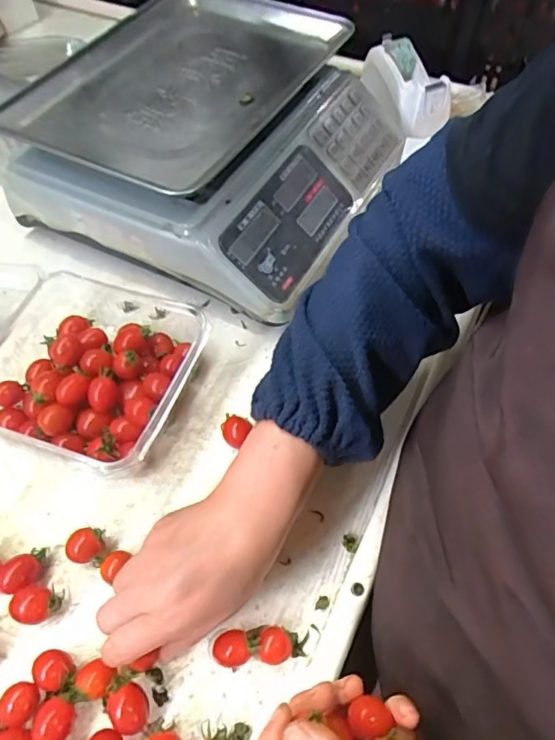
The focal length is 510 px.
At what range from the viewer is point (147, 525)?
0.407 meters

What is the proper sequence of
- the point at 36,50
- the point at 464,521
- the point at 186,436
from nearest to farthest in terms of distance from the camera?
the point at 464,521, the point at 186,436, the point at 36,50

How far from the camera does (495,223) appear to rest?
0.999ft

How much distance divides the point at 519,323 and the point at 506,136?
11.9 centimetres

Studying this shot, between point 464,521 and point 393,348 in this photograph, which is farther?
point 393,348

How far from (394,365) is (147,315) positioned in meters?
0.274

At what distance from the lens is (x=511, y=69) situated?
2.636 ft

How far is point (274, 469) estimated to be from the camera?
336 millimetres

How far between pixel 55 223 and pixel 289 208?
243 mm

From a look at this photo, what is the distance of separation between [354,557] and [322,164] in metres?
0.407

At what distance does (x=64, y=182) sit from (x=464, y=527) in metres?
0.464

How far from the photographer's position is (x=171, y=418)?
1.507 ft

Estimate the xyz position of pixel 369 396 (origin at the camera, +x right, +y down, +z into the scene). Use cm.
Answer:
(6.3, 1.9, 34.2)

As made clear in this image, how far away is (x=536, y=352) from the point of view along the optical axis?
22.7cm

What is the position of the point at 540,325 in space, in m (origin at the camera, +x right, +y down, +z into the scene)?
(0.117, -0.019, 0.226)

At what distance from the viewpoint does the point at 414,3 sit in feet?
3.143

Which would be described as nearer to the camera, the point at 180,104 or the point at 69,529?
the point at 69,529

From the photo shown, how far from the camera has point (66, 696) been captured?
0.323 metres

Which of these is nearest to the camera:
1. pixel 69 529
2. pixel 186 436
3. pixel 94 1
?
pixel 69 529

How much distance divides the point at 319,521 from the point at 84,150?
0.392 m

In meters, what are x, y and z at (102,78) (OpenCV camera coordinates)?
(-0.182, -0.301, 0.549)

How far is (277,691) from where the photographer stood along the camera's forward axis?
0.337 meters

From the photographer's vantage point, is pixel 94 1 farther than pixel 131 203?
Yes
